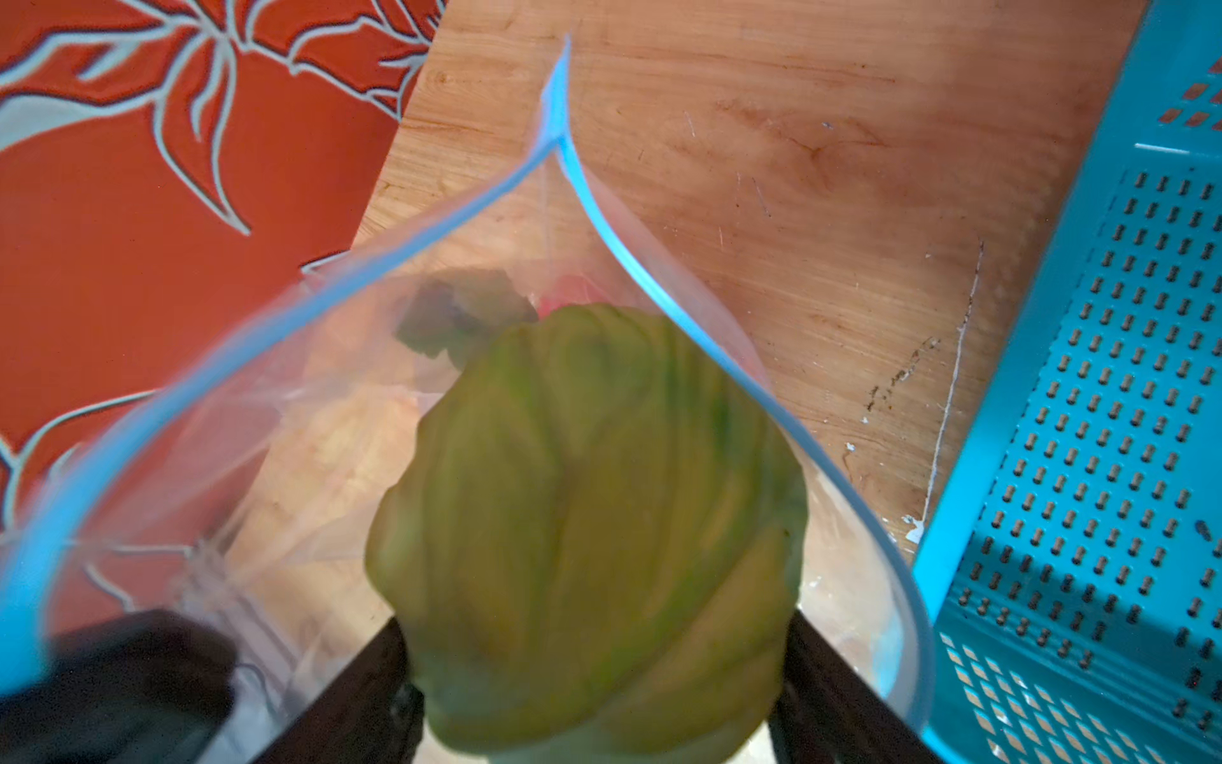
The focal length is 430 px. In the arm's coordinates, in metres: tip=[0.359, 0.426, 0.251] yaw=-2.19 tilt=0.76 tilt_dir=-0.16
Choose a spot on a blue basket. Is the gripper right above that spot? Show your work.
Blue basket: at (1071, 555)
Where the gripper would land: (591, 612)
Gap right in the picture ≈ 0.184 m
Gap up in the picture ≈ -0.017 m, ignoring height (the point only appears above the landing spot because of the viewpoint)
Picture right, in the arm's axes = (cos(yaw), sin(yaw)) = (cos(-2.19), sin(-2.19)) = (-0.580, -0.814)
Picture up, in the arm's axes = (-sin(yaw), cos(yaw)) = (0.814, -0.580)
Move = gap right × picture right + gap up × picture up = 0.184 × (-0.580, -0.814) + (-0.017) × (0.814, -0.580) = (-0.121, -0.140) m
Target = tip + move = (0.359, 0.426) + (-0.121, -0.140) = (0.238, 0.286) m
Length of the move = √((-0.121)² + (-0.140)²) = 0.185 m
Lined up (within 0.02 m)? 0.185 ≥ 0.02, so no
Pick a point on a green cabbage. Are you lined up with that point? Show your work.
Green cabbage: at (583, 552)
Where the gripper would land: (591, 612)
Gap right in the picture ≈ 0.007 m
Gap up in the picture ≈ 0.016 m
Picture right, in the arm's axes = (cos(yaw), sin(yaw)) = (cos(-2.19), sin(-2.19)) = (-0.580, -0.814)
Picture up, in the arm's axes = (-sin(yaw), cos(yaw)) = (0.814, -0.580)
Move = gap right × picture right + gap up × picture up = 0.007 × (-0.580, -0.814) + 0.016 × (0.814, -0.580) = (0.009, -0.015) m
Target = tip + move = (0.359, 0.426) + (0.009, -0.015) = (0.368, 0.411) m
Length of the move = √(0.009² + (-0.015)²) = 0.017 m
Lined up (within 0.02 m)? 0.017 < 0.02, so yes
